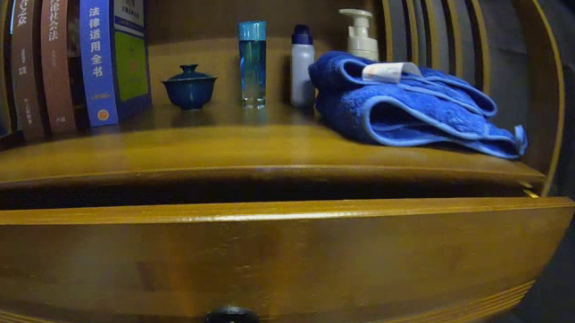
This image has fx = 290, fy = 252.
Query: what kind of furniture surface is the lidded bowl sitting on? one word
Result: shelf
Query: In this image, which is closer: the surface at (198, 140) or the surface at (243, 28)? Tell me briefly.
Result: Closer: the surface at (198, 140)
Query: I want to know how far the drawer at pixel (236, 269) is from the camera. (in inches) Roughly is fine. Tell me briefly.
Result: Somewhere near 4 in.
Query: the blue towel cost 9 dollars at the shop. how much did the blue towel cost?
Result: the blue towel cost 9 dollars.
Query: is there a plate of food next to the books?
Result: no, there's no plate of food there.
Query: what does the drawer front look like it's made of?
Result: it looks like it's made of polished wood.
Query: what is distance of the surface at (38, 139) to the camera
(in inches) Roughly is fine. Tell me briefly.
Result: About 9 in.
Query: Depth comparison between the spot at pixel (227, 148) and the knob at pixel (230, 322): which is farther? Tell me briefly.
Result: I think the spot at pixel (227, 148).
